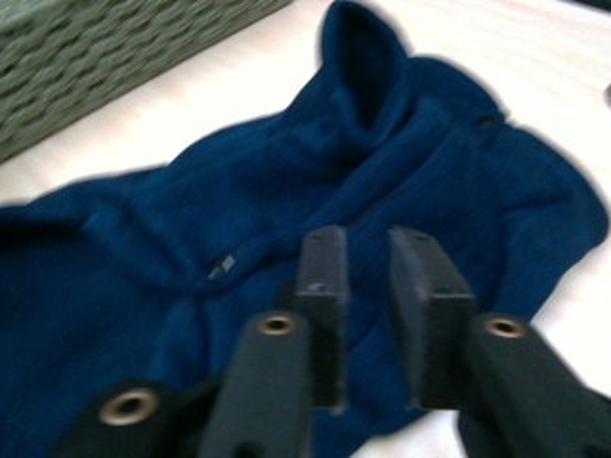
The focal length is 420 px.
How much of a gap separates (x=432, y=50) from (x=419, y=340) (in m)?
0.292

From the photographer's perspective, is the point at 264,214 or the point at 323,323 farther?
the point at 264,214

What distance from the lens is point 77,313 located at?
0.693 ft

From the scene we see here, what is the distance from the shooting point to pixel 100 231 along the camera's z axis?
0.225 m

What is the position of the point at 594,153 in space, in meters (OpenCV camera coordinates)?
(0.171, -0.045, 0.236)

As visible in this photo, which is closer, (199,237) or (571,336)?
(571,336)

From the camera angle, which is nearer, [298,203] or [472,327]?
[472,327]

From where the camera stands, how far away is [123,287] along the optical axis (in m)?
0.217

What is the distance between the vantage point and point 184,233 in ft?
0.723

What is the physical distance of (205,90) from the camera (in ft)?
1.035

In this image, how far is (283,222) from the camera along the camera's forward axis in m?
0.222

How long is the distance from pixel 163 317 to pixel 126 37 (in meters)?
0.213

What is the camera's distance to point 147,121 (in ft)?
0.995

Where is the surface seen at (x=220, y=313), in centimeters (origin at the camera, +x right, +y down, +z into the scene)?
(-4.1, 4.1, 20.2)

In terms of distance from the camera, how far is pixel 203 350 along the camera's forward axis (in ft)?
0.631

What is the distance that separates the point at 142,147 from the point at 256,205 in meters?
0.112

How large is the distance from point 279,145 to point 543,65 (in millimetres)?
205

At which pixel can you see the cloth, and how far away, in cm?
(157, 287), 21.2 cm
